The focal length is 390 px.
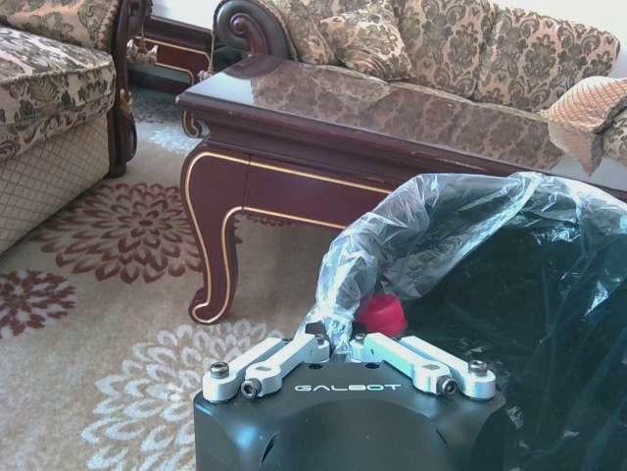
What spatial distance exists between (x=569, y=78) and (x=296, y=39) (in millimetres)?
1620

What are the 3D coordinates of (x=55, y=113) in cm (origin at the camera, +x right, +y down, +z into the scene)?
(-56.7, -27.9, 83.9)

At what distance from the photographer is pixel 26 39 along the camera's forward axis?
92.3cm

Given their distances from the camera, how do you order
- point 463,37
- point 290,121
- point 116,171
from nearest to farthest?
point 290,121 → point 116,171 → point 463,37

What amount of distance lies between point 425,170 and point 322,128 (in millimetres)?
196

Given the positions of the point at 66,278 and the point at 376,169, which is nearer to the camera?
the point at 376,169

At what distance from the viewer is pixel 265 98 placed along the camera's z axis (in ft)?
2.249

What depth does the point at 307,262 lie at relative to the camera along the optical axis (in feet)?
3.923

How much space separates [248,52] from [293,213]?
1218 mm

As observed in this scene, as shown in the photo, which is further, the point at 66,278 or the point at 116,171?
the point at 116,171

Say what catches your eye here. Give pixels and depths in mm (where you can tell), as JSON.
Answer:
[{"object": "trash bin", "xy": [508, 324]}, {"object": "table", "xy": [294, 109], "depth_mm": 657}, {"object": "red cap", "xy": [380, 314]}]

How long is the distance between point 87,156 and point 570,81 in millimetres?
2484

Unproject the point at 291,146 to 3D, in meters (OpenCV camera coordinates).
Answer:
(-0.039, -0.163, 0.668)

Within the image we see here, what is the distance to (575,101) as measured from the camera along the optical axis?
6.700ft

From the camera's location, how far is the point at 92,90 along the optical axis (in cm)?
96.5

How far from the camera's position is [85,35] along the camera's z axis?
1.047 meters

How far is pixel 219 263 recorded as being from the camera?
0.807 m

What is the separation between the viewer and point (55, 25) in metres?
1.038
